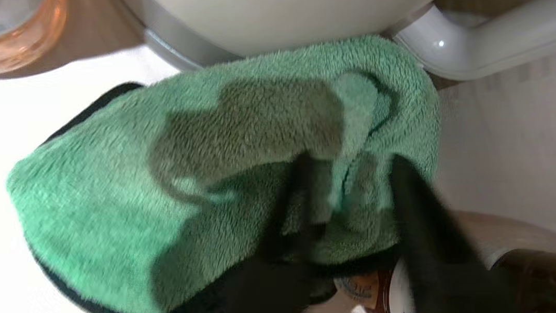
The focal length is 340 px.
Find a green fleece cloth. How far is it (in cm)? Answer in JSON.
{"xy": [145, 192], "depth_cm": 12.5}
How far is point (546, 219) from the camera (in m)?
0.181
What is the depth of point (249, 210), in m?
0.137
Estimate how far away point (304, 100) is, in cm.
13.1
